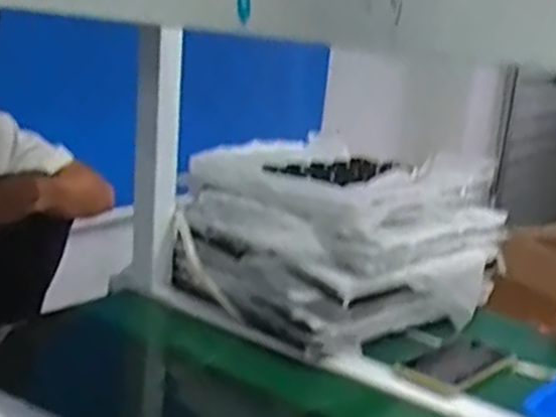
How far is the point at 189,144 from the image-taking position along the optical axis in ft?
3.475

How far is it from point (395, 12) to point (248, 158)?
1.443 metres

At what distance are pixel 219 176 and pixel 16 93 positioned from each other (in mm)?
358

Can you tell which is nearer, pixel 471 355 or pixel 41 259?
pixel 471 355

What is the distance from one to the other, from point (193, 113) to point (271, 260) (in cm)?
24.1

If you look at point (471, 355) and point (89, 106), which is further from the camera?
point (89, 106)

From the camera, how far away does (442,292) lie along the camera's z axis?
0.969 m

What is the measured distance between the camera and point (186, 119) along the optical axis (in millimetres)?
1006

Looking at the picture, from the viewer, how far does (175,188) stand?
100.5 cm

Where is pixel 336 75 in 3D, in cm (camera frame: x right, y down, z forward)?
(17.3, -39.1, 226.5)

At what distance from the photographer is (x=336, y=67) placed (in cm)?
221.2

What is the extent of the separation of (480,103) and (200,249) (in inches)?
78.33

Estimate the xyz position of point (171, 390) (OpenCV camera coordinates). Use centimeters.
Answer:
(-14.7, 25.1, 106.5)

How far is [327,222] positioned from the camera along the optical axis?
2.964 ft

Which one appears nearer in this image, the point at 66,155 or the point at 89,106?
the point at 66,155

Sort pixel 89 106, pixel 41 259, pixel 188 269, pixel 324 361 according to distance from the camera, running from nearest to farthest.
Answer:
pixel 324 361, pixel 188 269, pixel 41 259, pixel 89 106

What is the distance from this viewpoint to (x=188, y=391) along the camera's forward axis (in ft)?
3.483

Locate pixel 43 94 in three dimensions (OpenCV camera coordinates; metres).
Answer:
(-0.365, -0.178, 1.202)

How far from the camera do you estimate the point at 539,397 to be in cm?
74.9

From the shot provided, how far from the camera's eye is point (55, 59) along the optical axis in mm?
1155

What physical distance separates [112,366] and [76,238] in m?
0.616

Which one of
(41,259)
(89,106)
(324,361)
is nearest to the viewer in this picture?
(324,361)

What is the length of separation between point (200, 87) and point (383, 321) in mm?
386
